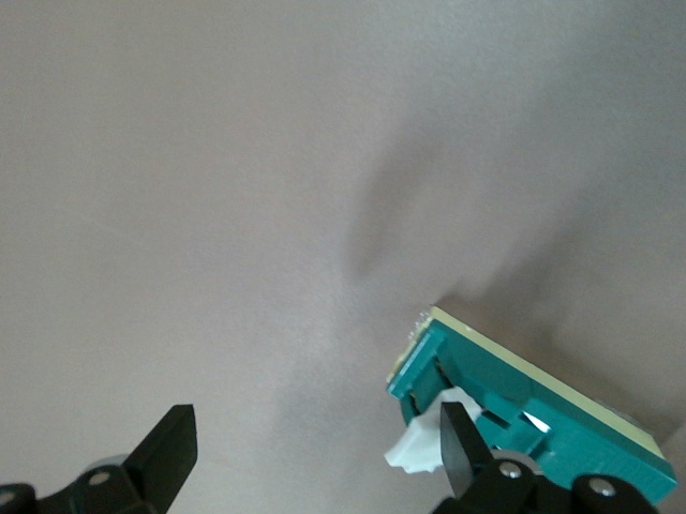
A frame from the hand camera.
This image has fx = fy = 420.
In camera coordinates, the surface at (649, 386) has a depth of 0.190 m.
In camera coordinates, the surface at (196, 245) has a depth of 0.243 m.
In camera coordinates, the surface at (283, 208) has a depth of 0.221 m.
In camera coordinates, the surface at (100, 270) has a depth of 0.269 m.
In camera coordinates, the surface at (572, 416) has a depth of 0.174 m.
